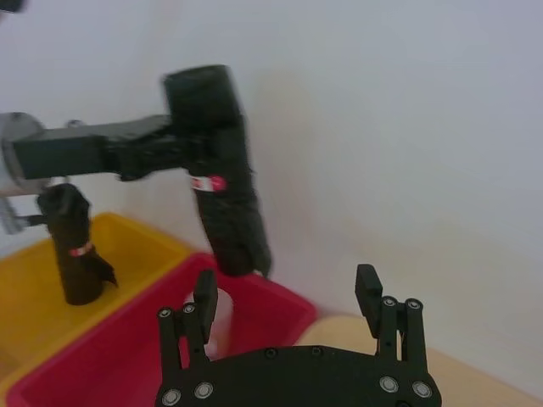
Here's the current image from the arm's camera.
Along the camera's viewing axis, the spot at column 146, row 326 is 38.5 centimeters out.
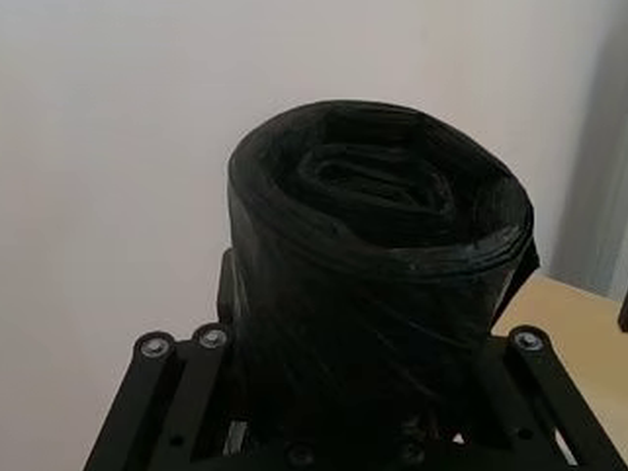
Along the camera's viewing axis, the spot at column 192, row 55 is 27.1 centimeters out.
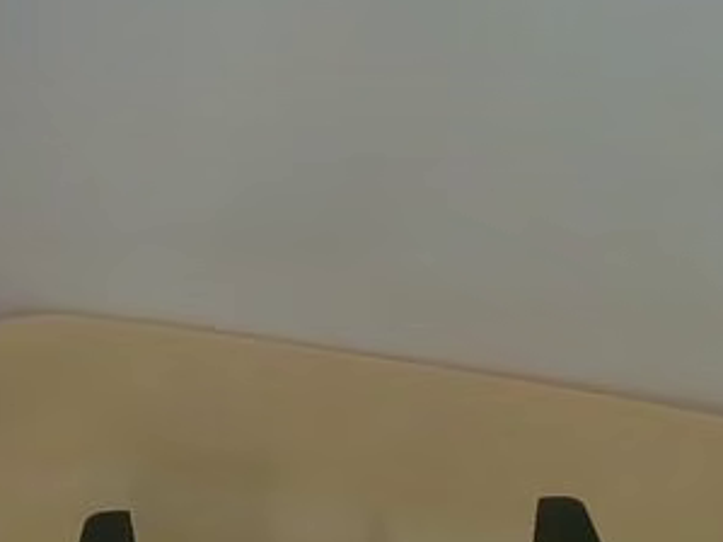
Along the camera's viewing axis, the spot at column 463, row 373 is 31.4 centimeters out.
